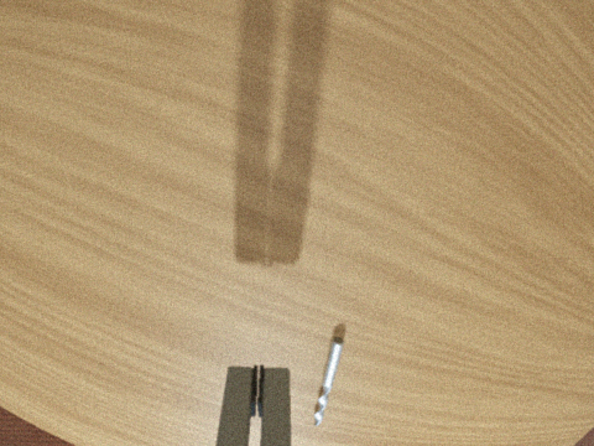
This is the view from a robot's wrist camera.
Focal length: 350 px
From the camera, how far is point (126,416)?
A: 0.052 meters
B: 0.080 meters
C: 0.188 meters
D: 0.122 meters
-> C
Check if point (390,22) is closer to camera than point (110,332).
A: No
B: Yes
-> B
How far is point (53,66) from where the picture was taken?
A: 0.027 meters
B: 0.106 meters
C: 0.053 meters
D: 0.013 meters
-> B
